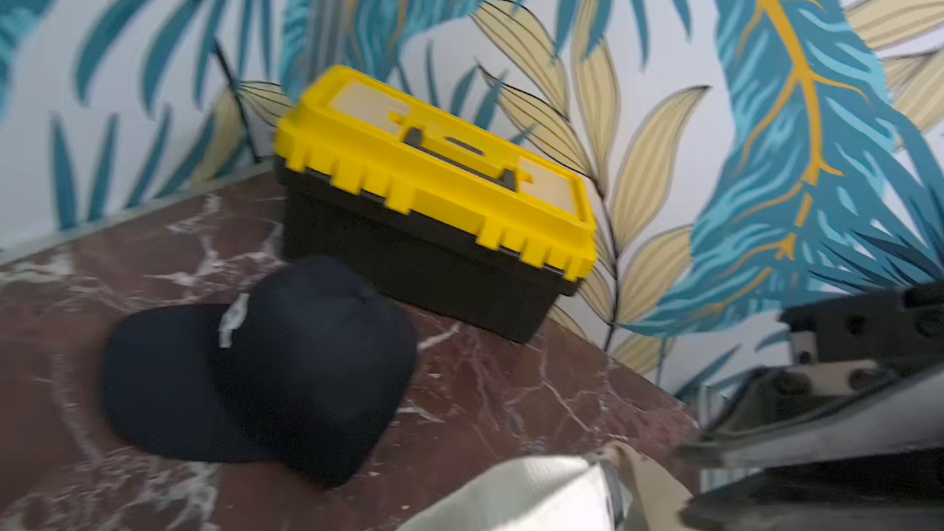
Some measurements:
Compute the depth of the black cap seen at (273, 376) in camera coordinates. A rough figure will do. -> About 36 centimetres.
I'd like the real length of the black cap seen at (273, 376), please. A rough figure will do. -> Approximately 24 centimetres.
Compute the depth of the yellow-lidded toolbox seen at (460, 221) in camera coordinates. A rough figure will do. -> The yellow-lidded toolbox seen at (460, 221) sits about 49 centimetres away.
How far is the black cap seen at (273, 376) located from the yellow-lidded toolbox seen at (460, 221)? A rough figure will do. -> About 24 centimetres, straight-line.
